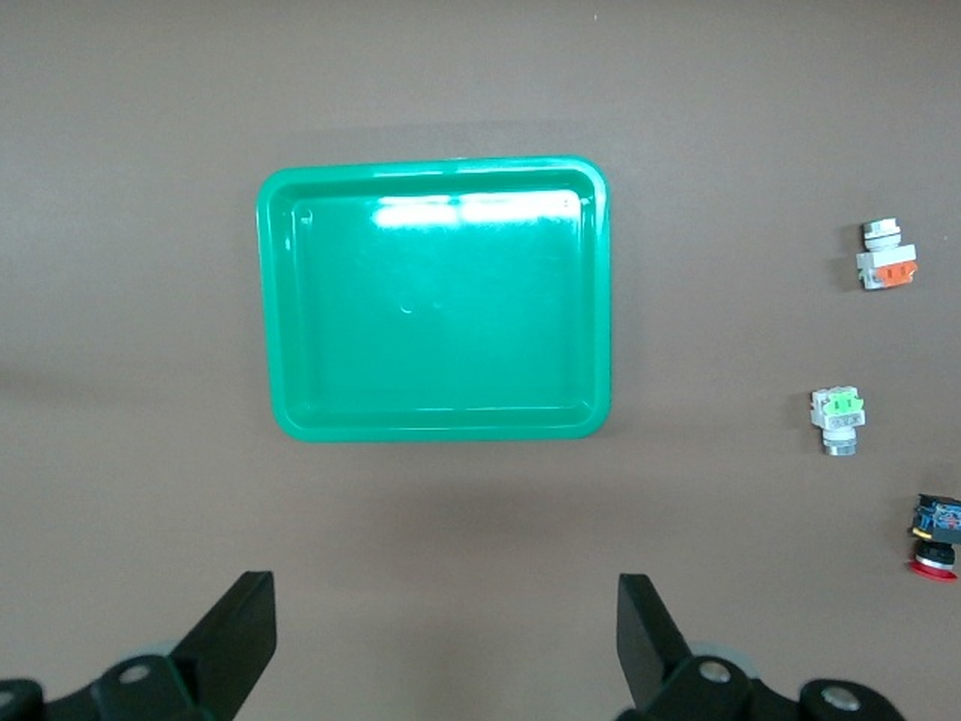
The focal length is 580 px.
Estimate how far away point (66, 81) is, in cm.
56.8
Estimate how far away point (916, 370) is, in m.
0.561
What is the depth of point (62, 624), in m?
0.653
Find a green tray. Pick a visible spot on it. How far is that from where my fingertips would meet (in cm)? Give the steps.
Where the fingertips would meet: pixel (448, 587), depth ~ 16.4 cm
Green tray: pixel (436, 299), depth ~ 57.6 cm
Ahead = object depth - fingertip depth = 57.6 - 16.4 = 41.2 cm
Right of the fingertips ~ -3.8 cm
Down from the fingertips ~ -12.9 cm
Straight-line distance = sqrt(ahead**2 + right**2 + down**2) = sqrt(41.2**2 + (-3.8)**2 + (-12.9)**2) = 43.3 cm
